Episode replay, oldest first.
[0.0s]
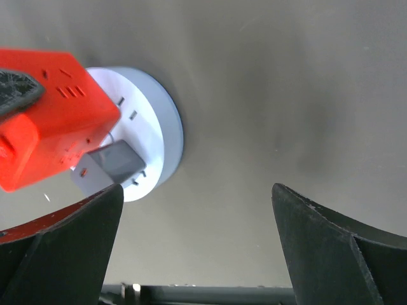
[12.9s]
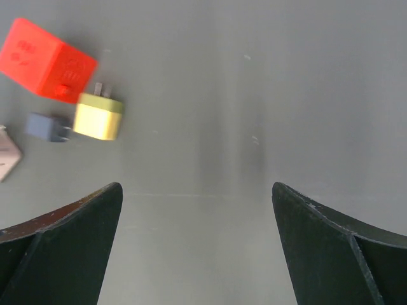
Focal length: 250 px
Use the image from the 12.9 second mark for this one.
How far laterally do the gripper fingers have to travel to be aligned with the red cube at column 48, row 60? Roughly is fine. Left: 6 inches
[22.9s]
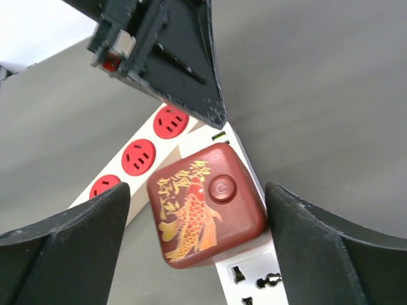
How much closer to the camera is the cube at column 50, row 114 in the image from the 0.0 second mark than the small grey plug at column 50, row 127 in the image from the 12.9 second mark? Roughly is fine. 6 inches
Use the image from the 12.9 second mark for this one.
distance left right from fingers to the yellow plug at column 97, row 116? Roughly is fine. Left: 4 inches
